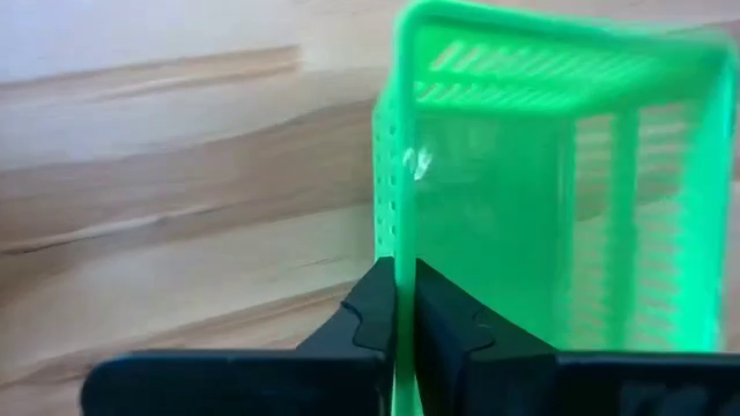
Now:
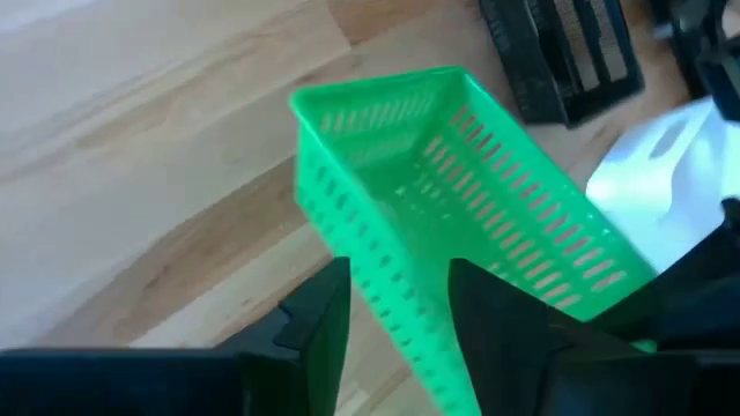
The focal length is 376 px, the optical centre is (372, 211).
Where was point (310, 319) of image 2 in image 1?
on the gripper
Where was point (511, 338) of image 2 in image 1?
on the gripper
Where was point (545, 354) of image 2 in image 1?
on the gripper
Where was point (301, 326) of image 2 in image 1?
on the gripper
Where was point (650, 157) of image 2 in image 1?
out of view
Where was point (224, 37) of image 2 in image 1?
out of view
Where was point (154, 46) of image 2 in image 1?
out of view
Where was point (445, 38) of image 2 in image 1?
out of view
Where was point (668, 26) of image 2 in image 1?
out of view
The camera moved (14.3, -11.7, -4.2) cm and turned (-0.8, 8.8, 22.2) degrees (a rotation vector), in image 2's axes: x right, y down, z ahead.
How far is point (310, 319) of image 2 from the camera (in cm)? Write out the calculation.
Same point in image 1: it moves with the camera, so can't triangulate
Depth by eye: about 6.8 cm
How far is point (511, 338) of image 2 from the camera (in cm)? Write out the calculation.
Same point in image 1: it moves with the camera, so can't triangulate
Depth by eye: about 7.1 cm
